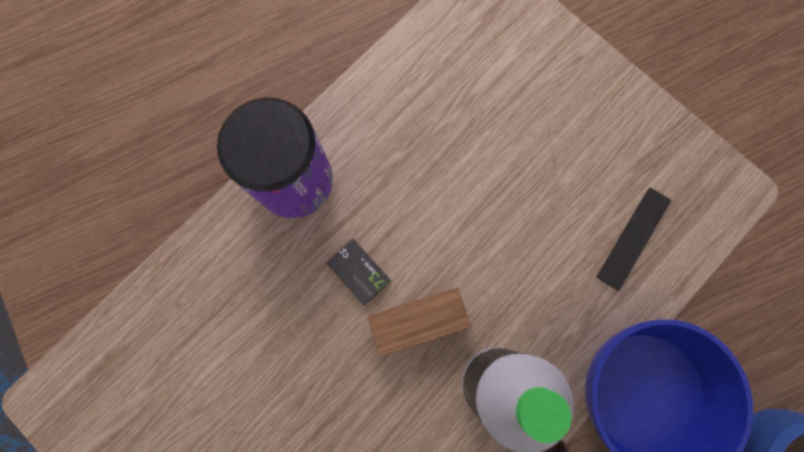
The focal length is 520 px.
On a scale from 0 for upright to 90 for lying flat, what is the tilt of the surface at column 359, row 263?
90 deg
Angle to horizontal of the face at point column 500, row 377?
59 deg
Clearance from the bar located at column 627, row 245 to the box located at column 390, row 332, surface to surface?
0.13 metres
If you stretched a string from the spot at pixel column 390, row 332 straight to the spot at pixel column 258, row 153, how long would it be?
0.18 metres
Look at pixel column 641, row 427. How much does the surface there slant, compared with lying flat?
0 deg
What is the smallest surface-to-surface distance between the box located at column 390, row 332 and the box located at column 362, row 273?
0.01 metres
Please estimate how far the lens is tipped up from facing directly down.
10 deg
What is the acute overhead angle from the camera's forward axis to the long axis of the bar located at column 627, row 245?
33 deg
